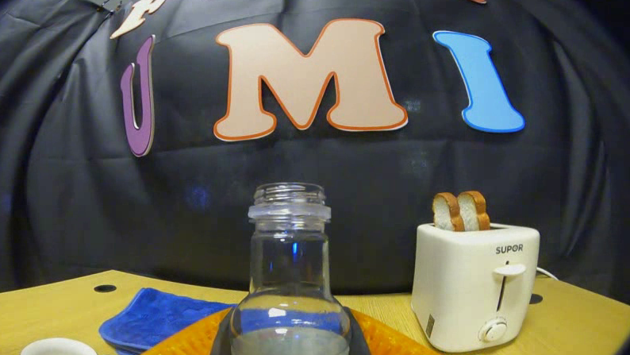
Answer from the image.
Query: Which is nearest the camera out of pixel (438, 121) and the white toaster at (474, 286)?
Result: The closer one is the white toaster at (474, 286).
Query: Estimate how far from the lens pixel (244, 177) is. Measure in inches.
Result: Depth: 19.1in.
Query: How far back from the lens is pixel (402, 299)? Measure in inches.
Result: Close to 16.2in.
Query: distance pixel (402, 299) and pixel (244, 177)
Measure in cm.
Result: Close to 41.3cm.
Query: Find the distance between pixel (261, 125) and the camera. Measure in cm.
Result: Pixel (261, 125) sits about 47.3cm away.
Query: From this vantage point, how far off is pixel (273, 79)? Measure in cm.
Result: That's 47.4cm.
